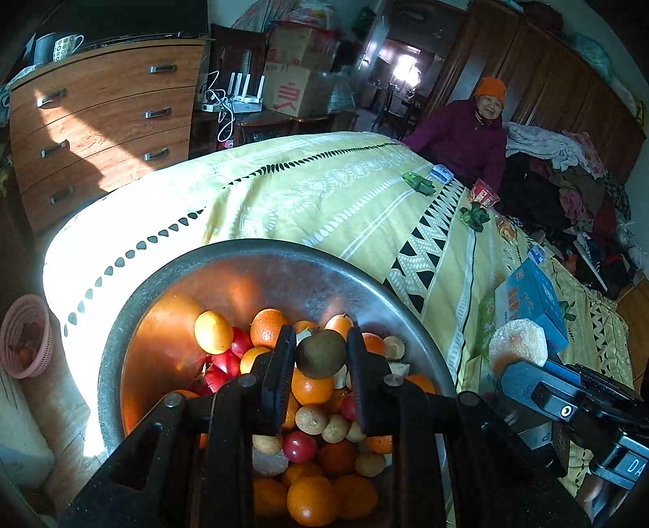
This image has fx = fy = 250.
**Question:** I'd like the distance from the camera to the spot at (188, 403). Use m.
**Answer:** Depth: 0.065 m.

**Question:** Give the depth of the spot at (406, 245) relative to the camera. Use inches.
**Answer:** 18.4 in from the camera.

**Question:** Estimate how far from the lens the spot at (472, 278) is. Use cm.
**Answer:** 49.0 cm or so.

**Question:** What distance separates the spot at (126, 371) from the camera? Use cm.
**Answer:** Approximately 10.5 cm.

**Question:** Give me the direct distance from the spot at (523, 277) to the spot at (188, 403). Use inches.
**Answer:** My estimate is 18.7 in.

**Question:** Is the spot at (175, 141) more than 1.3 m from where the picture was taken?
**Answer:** no

